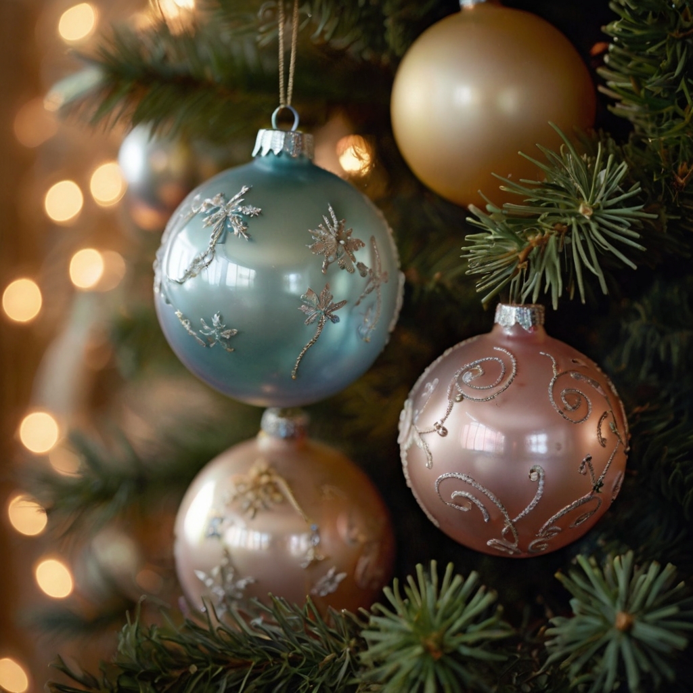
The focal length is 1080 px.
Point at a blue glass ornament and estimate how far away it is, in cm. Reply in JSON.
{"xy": [277, 279], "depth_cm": 34.4}
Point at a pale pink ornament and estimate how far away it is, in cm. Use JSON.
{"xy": [513, 439], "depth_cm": 33.0}
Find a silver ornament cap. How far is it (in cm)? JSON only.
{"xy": [284, 143], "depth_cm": 36.7}
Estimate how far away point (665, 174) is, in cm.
33.0
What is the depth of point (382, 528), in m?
0.41
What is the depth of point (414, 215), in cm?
43.1
